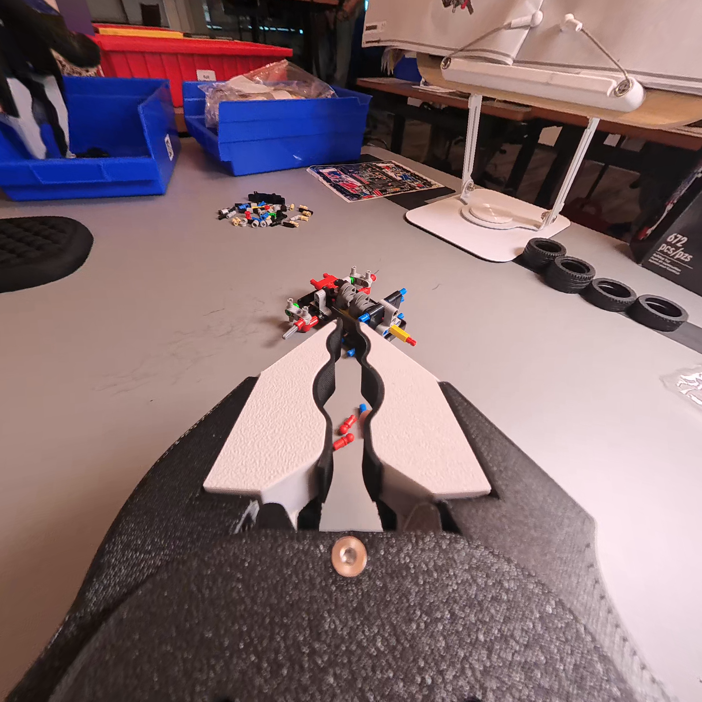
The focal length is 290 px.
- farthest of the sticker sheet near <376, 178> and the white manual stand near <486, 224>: sticker sheet
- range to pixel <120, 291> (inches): 11.1
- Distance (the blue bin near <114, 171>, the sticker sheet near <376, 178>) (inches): 15.7
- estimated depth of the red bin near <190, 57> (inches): 24.9
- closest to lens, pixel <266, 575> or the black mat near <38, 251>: pixel <266, 575>
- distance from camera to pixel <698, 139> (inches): 38.3
